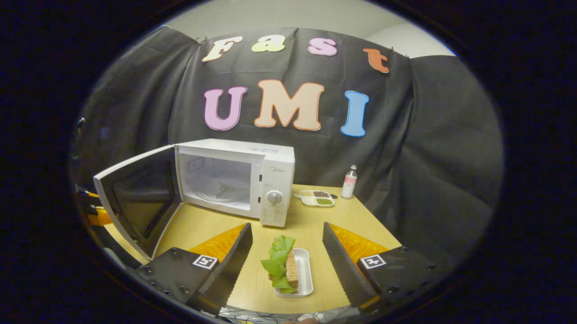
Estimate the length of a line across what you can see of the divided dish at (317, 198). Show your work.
Actual size ~ 17.0 cm
Edge pixels: (298, 197), (333, 199)
Apparent size = sqrt((333 - 298)**2 + (199 - 197)**2) = 35 px
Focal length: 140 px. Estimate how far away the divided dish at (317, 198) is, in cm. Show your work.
Distance = focal length * actual size / apparent size = 140 * 17.0 / 35 = 68.0 cm
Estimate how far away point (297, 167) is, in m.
0.805
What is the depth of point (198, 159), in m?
0.517
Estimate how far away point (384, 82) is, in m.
0.604
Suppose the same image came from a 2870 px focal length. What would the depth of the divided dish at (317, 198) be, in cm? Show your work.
Distance = focal length * actual size / apparent size = 2870 * 17.0 / 35 = 1394.0 cm
